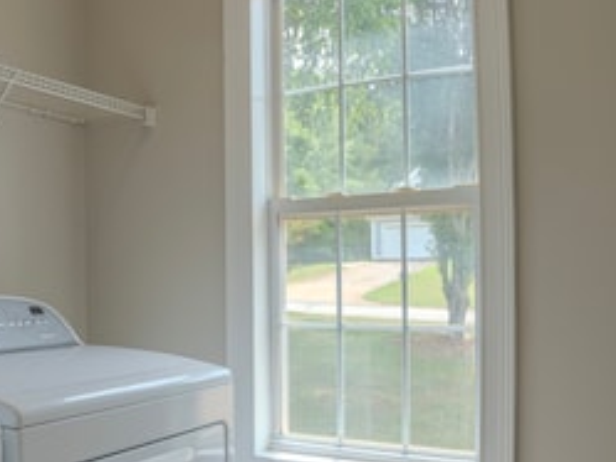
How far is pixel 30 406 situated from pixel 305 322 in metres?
1.13

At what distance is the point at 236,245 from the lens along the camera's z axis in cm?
219

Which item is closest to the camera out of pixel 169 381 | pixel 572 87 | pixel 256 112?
pixel 169 381

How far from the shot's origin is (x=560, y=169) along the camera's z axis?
1.87m

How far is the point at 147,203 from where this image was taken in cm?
236

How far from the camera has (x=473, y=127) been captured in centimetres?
204

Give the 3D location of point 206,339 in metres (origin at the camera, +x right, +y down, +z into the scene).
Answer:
(-0.34, 0.36, 2.24)

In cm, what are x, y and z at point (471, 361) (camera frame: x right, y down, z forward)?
(45, 37, 200)

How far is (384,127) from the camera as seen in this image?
7.10 feet

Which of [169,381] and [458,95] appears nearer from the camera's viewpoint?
[169,381]

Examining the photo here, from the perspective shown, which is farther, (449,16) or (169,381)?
(449,16)

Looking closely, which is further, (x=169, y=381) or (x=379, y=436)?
(x=379, y=436)

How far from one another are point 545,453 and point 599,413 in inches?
6.6

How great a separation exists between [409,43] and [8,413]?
155 cm

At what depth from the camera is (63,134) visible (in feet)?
7.83

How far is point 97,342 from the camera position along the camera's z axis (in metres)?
2.42

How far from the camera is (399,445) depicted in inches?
81.5

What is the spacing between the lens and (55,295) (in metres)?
2.31

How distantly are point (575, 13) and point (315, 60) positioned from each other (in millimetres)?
759

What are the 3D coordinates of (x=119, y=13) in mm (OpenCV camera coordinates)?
(-677, -765, 2447)

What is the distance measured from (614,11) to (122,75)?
1.52 meters

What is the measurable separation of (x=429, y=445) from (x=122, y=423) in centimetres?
100

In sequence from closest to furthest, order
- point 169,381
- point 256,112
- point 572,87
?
point 169,381 < point 572,87 < point 256,112
